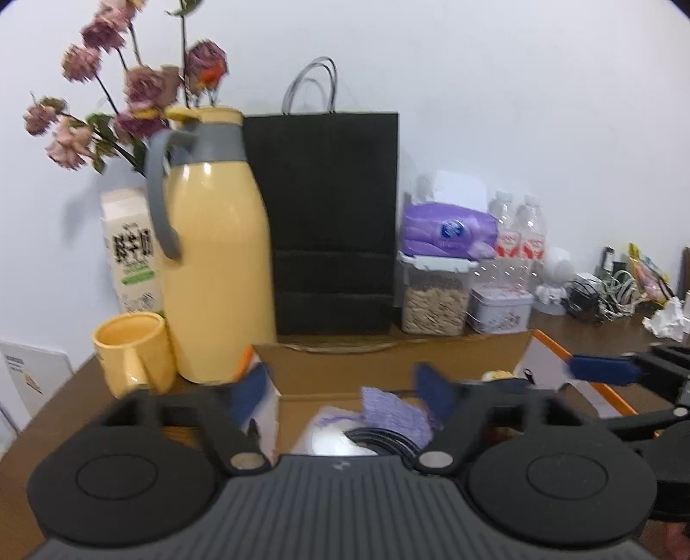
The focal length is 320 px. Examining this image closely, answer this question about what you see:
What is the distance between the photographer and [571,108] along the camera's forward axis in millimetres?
484

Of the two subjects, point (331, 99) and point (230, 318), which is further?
point (331, 99)

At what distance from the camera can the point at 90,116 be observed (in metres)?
0.319

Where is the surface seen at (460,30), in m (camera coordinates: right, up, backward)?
(0.223, 0.490, -0.436)

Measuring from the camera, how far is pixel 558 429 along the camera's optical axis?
61mm

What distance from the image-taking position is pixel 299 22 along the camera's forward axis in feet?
1.403

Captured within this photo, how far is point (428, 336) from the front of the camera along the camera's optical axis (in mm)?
484

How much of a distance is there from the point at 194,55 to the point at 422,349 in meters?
0.440

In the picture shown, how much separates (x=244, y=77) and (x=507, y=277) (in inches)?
23.71

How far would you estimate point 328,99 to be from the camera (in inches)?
19.01

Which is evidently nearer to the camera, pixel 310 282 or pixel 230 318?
pixel 230 318

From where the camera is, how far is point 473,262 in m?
0.433

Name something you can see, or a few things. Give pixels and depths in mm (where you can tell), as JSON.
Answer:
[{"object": "purple knitted cloth", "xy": [397, 414], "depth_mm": 254}, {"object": "open cardboard box", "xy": [388, 366], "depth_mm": 330}, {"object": "yellow jug", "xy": [216, 267], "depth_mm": 312}, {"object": "black paper bag", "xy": [332, 224], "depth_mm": 447}, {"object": "milk carton", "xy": [130, 250], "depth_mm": 376}, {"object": "black cable", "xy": [384, 440]}]

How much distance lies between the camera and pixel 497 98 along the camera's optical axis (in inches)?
19.04

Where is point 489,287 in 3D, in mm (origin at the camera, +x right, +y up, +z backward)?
(251, 2, -516)

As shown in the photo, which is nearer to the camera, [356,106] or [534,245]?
[356,106]

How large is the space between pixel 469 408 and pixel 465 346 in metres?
0.271

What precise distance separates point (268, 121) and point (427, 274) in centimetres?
31.7
